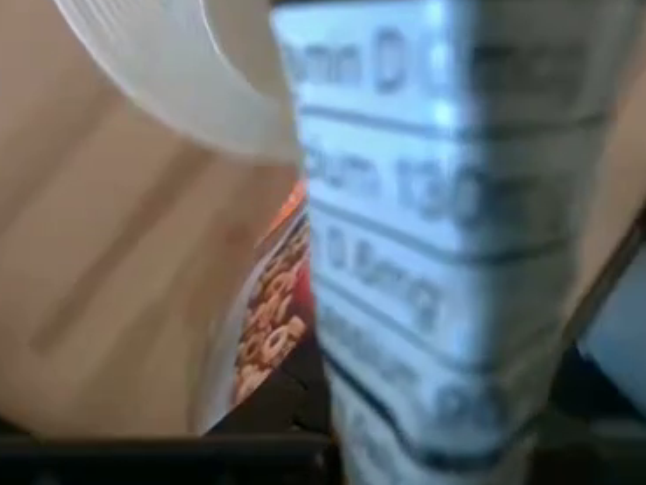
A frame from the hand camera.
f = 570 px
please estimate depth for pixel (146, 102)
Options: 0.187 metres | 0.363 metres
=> 0.363 metres
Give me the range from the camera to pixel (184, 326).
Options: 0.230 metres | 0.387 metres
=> 0.387 metres
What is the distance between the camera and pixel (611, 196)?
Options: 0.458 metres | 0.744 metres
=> 0.458 metres
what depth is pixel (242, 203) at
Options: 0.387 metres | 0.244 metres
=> 0.387 metres
